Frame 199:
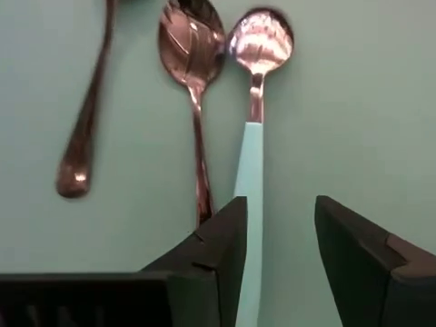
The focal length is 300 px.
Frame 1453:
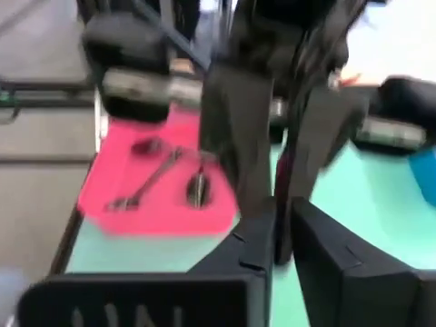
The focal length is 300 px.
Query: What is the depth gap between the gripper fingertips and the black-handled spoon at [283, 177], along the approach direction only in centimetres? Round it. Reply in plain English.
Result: Estimated 2 cm.
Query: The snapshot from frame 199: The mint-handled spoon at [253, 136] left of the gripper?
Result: yes
